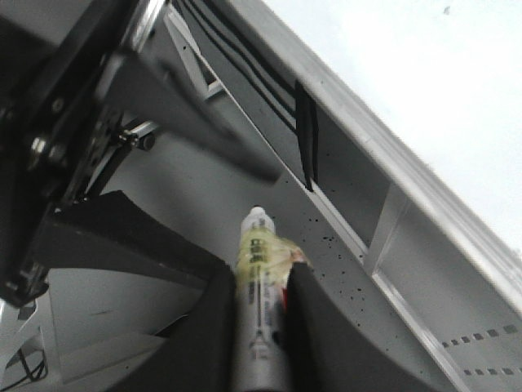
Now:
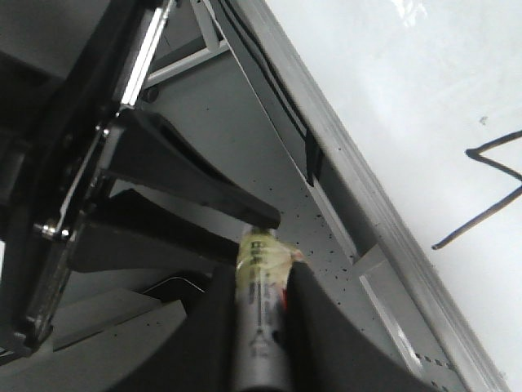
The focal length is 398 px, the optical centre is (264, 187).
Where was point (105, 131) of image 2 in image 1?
moved
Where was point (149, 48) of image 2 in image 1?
moved
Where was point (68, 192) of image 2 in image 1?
moved
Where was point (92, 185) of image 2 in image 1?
moved
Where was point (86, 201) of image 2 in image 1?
moved
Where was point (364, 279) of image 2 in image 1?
[376, 277]
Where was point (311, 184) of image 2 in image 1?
[311, 190]
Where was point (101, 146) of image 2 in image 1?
moved
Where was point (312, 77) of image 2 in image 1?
[288, 26]
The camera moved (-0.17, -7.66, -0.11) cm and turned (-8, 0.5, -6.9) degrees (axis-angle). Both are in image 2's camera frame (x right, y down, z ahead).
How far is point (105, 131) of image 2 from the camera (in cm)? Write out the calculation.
Same point in image 1: it moved, so can't triangulate
Depth ≈ 15.5 cm
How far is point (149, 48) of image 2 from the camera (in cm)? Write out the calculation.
Same point in image 1: it moved, so can't triangulate
Depth ≈ 15.7 cm
